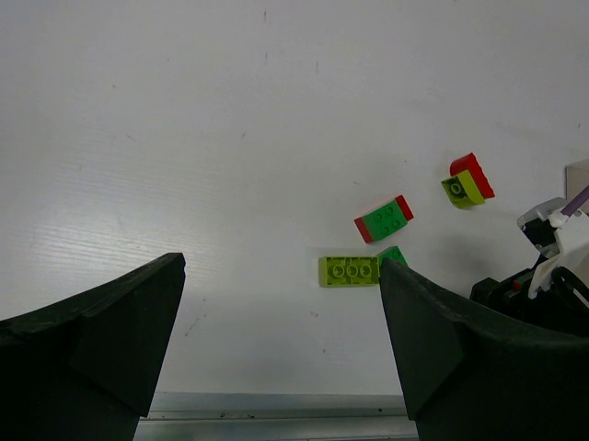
Input: Told to pick the object farther left in the photo, which should the robot choose: the green lego at (342, 271) or the red lego at (467, 163)?
Output: The green lego
Input: Suppose the image is mirrored so that its top and bottom trade places. Is the green brick at (385, 220) then on the right or left side?
Output: Right
Input: If I poke the red lego at (467, 163) on its right side, will it slide toward the centre of the photo?
Output: Yes
